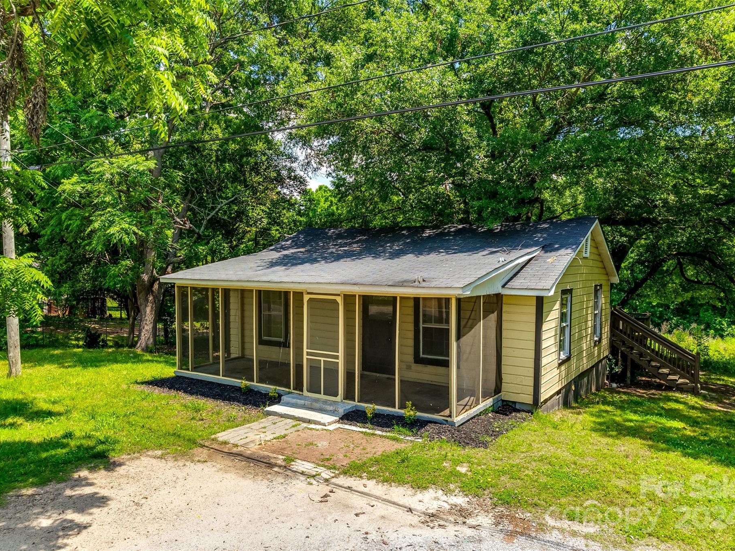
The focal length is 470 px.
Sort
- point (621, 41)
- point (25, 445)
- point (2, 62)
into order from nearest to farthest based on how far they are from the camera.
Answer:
point (2, 62) < point (25, 445) < point (621, 41)

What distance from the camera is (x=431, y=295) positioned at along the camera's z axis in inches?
293

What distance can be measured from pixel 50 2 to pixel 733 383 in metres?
17.9

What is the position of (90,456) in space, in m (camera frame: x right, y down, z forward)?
(-4.00, 2.62, 6.65)

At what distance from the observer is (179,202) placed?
50.3 feet

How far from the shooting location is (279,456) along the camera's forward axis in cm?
678

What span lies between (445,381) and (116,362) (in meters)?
9.82

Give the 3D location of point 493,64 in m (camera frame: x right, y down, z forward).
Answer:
(3.50, -5.88, 13.05)

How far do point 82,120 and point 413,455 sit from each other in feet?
47.1

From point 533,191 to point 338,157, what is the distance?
588cm

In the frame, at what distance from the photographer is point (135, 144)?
1555 cm

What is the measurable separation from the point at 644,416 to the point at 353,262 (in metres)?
6.81

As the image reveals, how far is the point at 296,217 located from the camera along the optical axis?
17.8 meters

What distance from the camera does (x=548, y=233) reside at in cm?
1094

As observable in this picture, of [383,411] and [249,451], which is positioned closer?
[249,451]

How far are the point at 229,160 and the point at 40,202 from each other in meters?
6.21

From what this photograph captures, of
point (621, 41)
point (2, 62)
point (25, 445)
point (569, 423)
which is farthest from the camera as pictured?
point (621, 41)

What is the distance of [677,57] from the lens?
1223cm

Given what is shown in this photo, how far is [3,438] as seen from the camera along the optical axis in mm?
7161

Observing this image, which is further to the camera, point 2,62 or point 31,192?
point 31,192

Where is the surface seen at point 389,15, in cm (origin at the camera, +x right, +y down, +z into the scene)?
(66, -779, 1398)

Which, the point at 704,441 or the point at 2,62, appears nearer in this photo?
the point at 2,62

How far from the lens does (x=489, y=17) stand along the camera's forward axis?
44.4 feet
